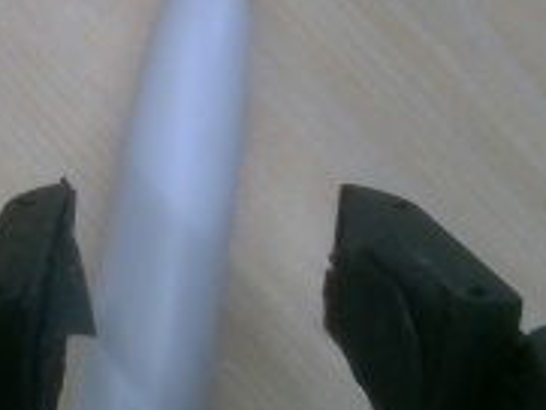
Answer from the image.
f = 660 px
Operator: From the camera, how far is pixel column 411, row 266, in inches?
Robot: Somewhere near 3.3 inches.
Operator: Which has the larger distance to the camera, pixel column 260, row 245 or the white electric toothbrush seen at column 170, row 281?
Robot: Probably pixel column 260, row 245.
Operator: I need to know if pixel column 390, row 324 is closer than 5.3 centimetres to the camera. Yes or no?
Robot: No
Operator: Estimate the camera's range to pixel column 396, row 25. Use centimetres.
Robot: Depth: 16.8 centimetres.
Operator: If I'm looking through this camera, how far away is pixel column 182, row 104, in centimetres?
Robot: 14.0 centimetres.
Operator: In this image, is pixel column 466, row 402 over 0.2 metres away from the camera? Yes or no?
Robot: No
